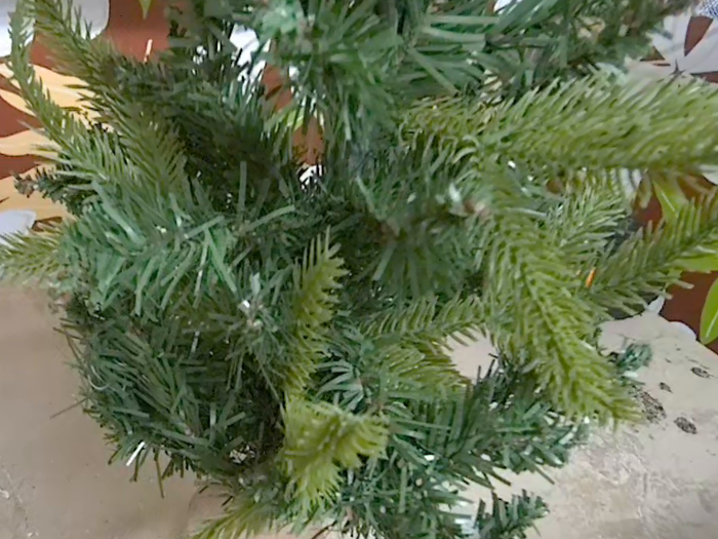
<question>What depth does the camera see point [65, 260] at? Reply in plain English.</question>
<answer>The depth is 165 millimeters.</answer>
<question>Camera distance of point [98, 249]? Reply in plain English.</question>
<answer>172 millimeters from the camera.</answer>
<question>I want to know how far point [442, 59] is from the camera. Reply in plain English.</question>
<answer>Looks like 239 millimeters.</answer>
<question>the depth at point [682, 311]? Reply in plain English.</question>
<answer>I'd say 856 millimeters.</answer>
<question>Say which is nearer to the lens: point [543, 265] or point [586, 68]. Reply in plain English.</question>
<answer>Pretty sure it's point [543, 265].</answer>
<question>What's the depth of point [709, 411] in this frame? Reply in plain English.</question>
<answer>It's 669 millimeters away.</answer>
